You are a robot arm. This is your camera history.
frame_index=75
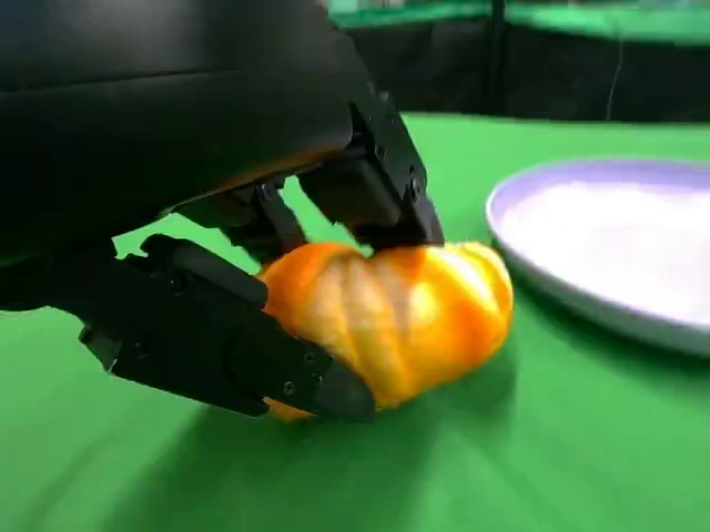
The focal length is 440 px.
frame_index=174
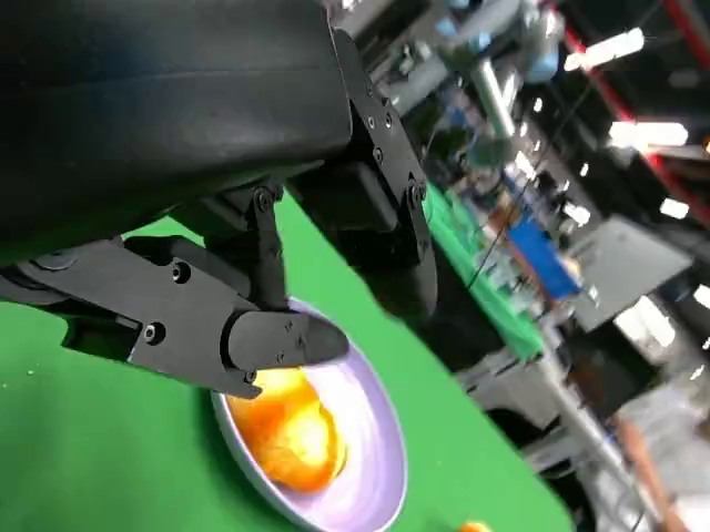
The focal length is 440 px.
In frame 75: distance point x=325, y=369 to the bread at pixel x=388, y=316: 2.6 cm
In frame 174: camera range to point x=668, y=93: 431.5 cm
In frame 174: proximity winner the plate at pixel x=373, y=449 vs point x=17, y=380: point x=17, y=380
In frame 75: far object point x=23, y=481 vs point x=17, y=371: point x=17, y=371
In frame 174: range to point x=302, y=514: 24.1 cm
